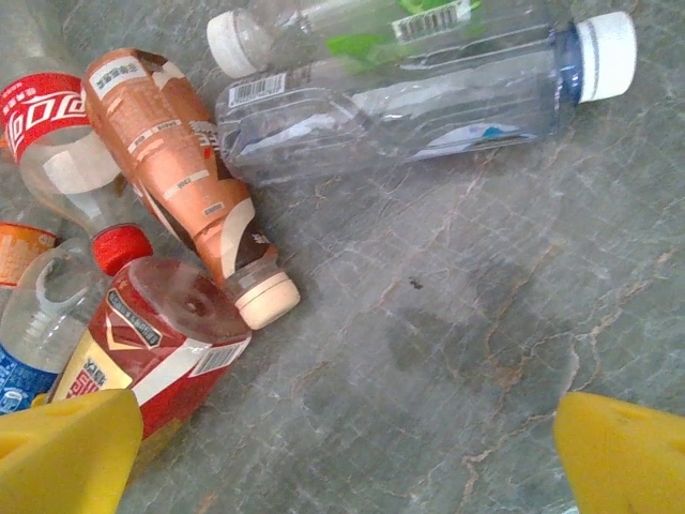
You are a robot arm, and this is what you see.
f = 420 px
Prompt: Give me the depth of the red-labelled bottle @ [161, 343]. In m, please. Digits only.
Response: 0.193

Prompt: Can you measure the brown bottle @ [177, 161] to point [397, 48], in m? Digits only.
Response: 0.121

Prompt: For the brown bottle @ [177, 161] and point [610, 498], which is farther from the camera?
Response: brown bottle @ [177, 161]

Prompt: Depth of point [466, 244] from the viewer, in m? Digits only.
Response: 0.211

